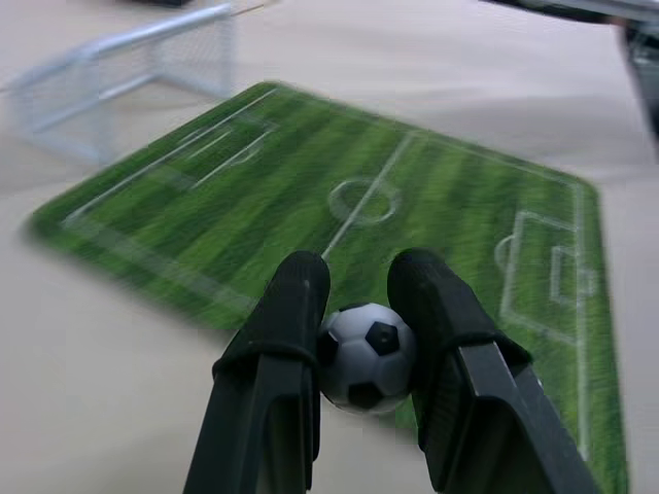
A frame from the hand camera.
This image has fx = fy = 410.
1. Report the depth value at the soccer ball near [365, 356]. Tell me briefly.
The soccer ball near [365, 356] sits about 0.075 metres away.
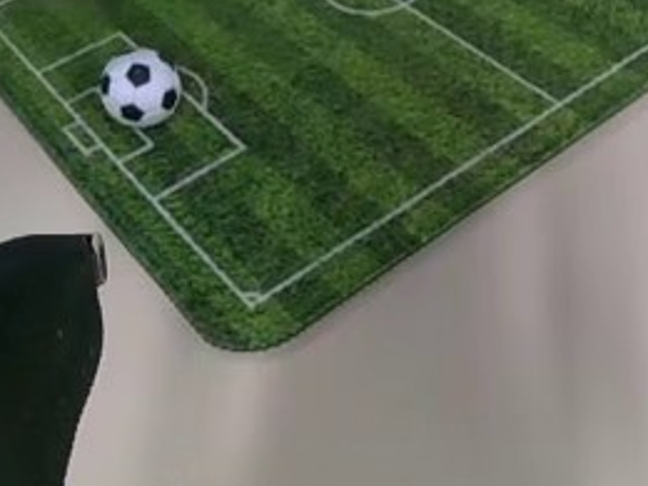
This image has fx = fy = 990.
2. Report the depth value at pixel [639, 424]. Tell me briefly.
Pixel [639, 424] sits about 0.207 metres away.
